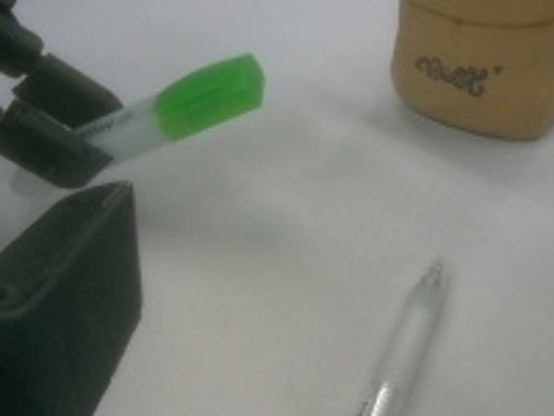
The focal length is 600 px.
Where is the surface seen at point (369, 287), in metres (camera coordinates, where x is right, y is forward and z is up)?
(0.034, 0.222, -0.029)

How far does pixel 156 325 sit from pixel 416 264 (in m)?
0.101

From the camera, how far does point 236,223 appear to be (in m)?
0.260

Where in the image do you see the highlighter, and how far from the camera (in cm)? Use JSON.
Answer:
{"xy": [178, 115], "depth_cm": 22.8}

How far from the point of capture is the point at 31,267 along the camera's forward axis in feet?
0.241

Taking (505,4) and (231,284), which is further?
(231,284)

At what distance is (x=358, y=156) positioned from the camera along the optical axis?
0.272 m

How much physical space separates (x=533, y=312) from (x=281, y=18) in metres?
0.247

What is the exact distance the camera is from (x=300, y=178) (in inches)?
10.61

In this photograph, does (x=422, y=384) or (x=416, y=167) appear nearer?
(x=422, y=384)

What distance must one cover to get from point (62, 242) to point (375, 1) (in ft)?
1.073

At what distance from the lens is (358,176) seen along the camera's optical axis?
0.864 feet

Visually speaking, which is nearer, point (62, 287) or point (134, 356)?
point (62, 287)

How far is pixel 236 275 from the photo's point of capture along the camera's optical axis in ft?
0.789

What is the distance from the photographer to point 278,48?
1.145ft

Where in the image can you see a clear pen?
[386, 395]

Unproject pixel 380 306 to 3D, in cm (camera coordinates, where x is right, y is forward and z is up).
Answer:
(3.7, 21.6, -3.5)

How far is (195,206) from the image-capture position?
10.72 inches

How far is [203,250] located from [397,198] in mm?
83
